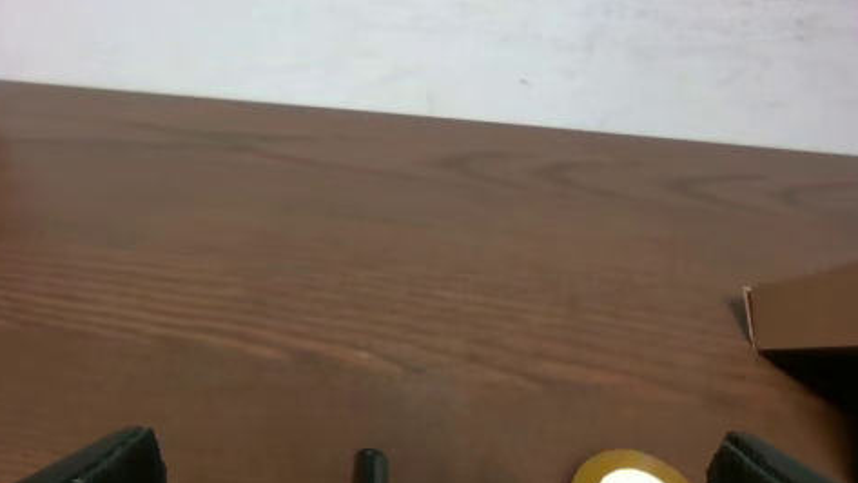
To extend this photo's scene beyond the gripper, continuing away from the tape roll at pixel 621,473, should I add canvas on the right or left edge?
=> Left.
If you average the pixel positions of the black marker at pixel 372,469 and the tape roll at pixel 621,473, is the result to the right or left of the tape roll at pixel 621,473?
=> Left.
